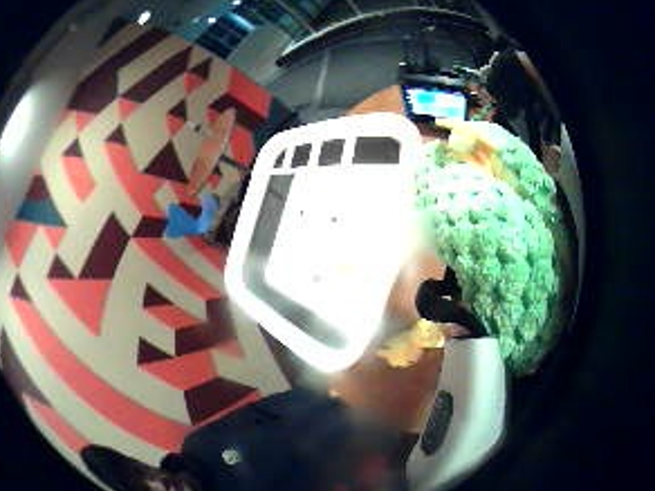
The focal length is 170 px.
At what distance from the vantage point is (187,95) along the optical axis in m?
1.172

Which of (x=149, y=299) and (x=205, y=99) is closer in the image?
(x=149, y=299)

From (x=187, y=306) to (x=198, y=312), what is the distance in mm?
119

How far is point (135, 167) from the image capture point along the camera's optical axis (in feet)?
3.397

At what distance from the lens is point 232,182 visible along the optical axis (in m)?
2.220

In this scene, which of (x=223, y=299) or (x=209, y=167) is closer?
(x=209, y=167)

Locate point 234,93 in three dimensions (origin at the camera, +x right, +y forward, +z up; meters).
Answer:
(-1.134, 1.577, 2.082)

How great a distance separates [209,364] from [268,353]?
1.858ft

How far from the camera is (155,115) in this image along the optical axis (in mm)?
1012

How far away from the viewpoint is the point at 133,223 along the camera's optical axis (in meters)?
1.053

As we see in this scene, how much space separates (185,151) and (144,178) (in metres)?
0.612

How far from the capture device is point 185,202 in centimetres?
164.2

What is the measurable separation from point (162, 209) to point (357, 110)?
2205 mm

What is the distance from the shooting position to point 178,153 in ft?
4.657

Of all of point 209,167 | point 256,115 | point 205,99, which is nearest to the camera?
point 209,167

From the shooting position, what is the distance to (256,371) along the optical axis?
44.29 inches

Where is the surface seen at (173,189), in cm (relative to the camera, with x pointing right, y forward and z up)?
(-181.1, 148.9, 67.6)

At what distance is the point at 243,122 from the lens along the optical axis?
188.9cm

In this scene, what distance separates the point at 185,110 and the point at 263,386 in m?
3.015

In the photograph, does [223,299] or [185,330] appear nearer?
[185,330]

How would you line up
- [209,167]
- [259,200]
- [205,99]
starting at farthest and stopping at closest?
[205,99] → [209,167] → [259,200]

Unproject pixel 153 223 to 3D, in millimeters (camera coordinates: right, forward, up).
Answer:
(-1877, 1281, 227)

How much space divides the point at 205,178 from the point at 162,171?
1273mm
